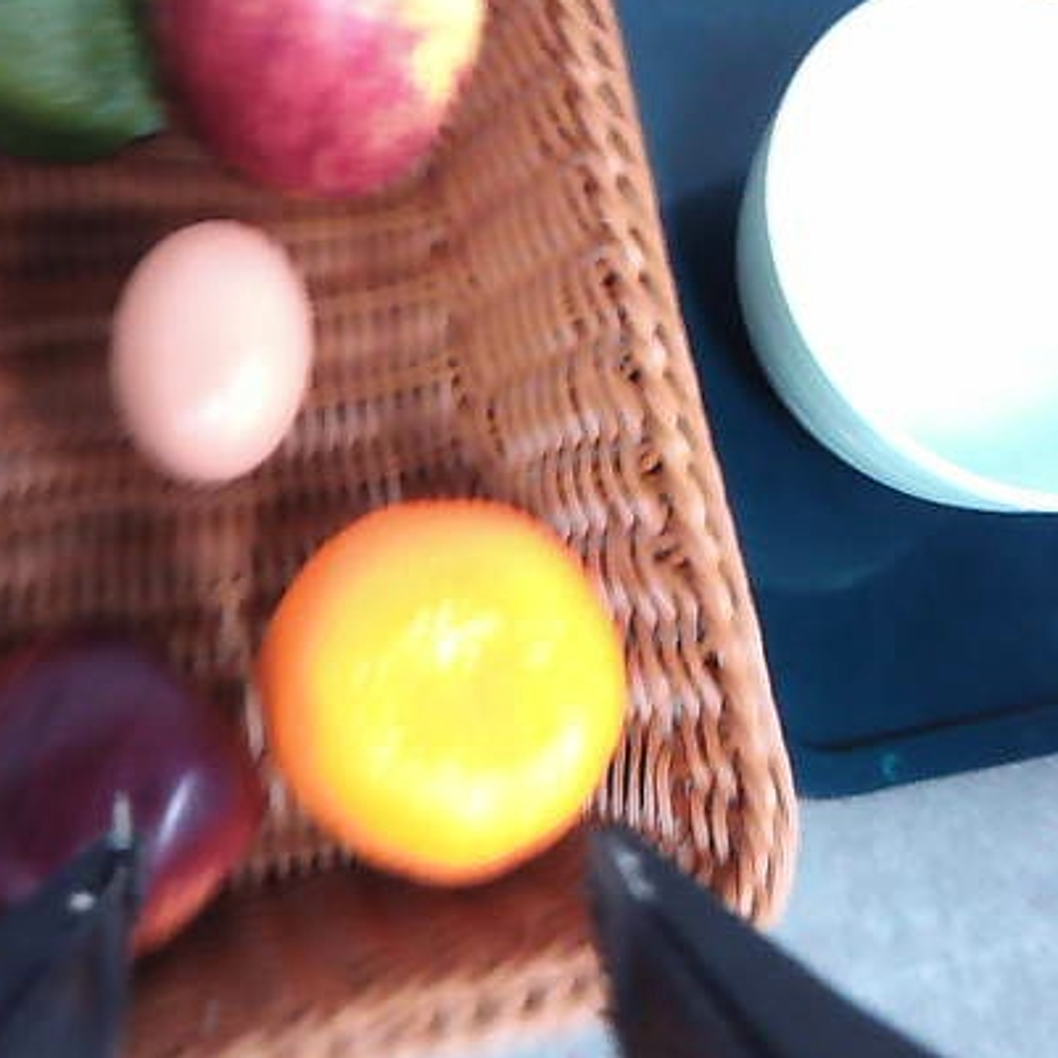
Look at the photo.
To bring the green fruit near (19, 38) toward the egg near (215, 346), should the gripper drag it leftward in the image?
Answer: no
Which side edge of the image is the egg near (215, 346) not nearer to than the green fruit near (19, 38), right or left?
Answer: left
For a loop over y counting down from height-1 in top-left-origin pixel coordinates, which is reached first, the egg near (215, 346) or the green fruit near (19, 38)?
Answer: the egg
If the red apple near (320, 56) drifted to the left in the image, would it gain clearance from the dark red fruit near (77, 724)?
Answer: no
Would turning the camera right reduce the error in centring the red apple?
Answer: no
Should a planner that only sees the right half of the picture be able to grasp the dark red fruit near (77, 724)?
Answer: no
